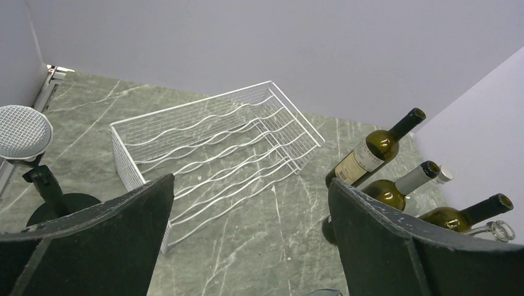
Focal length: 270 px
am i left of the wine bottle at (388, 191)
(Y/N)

Y

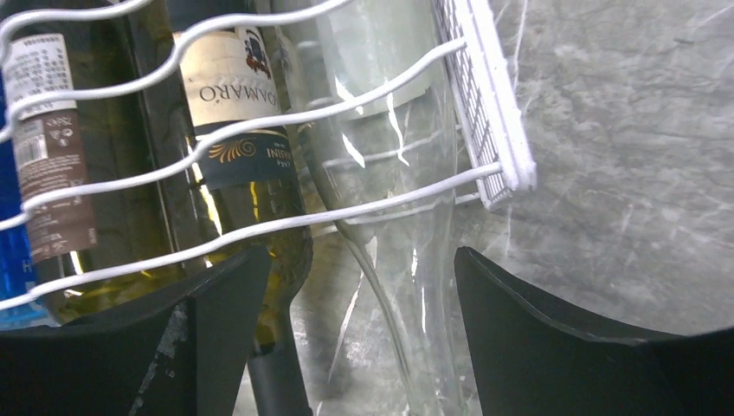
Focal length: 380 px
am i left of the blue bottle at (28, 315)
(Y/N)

N

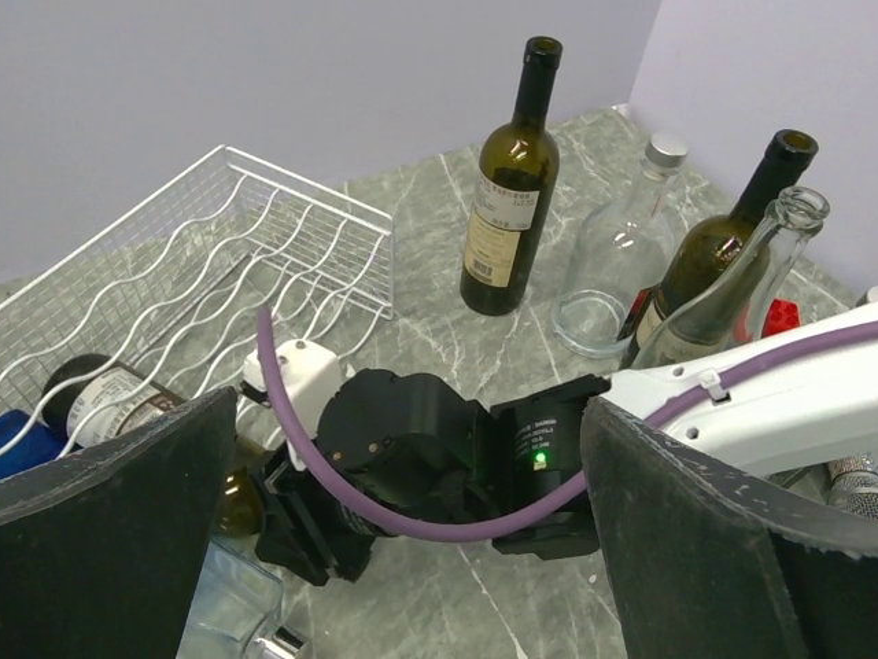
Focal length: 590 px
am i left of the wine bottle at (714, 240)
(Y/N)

Y

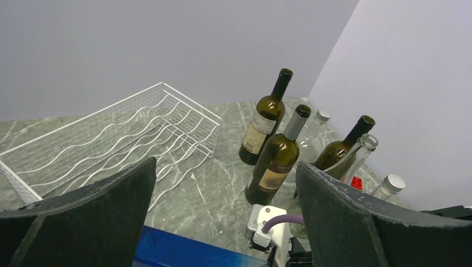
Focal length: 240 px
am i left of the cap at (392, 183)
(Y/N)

Y

